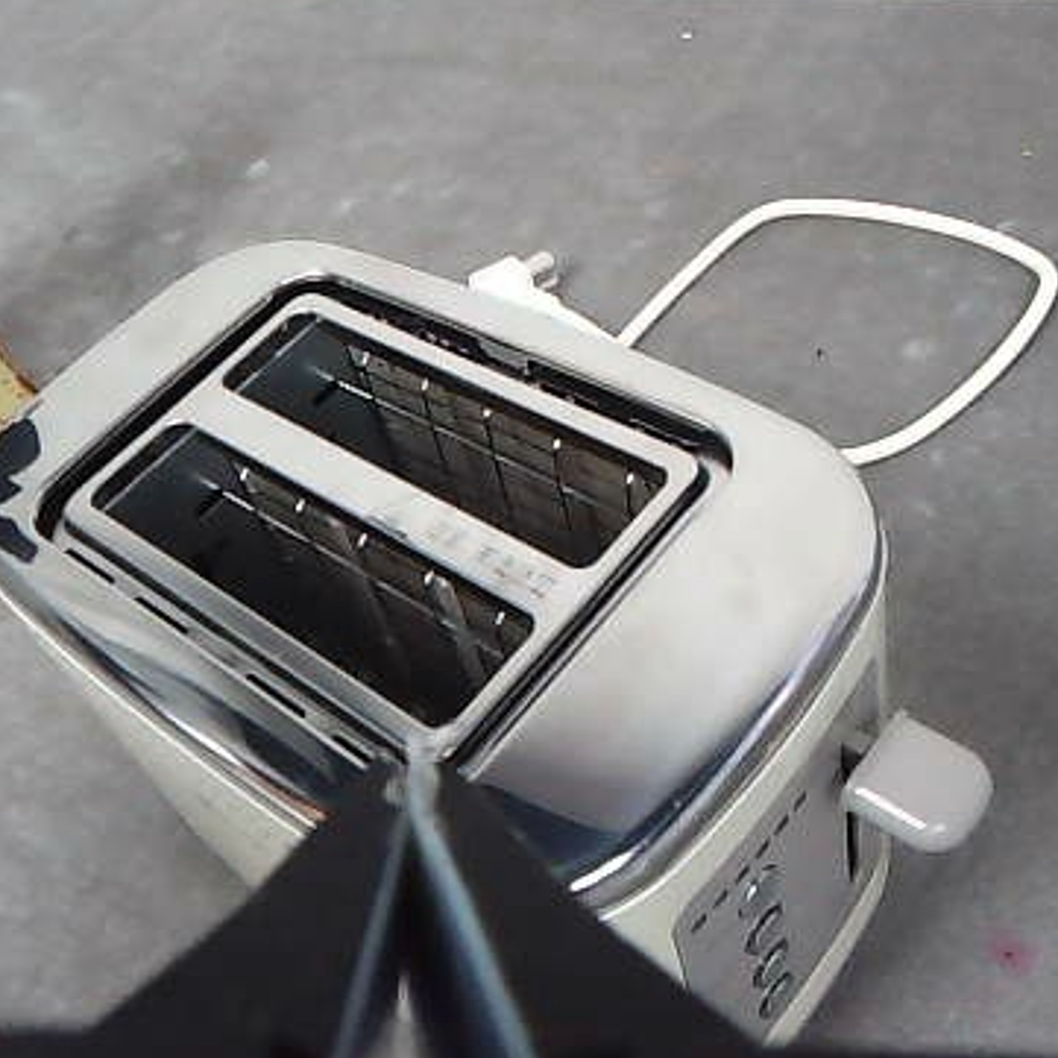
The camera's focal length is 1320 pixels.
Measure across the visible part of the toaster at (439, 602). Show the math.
Real size ≈ 29.4 cm
Opposite edges: (56, 375), (890, 870)
Size in pixels = √((890 - 56)² + (870 - 375)²) = 970 px
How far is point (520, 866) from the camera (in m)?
0.104
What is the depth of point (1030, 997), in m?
0.401
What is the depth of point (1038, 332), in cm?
56.6
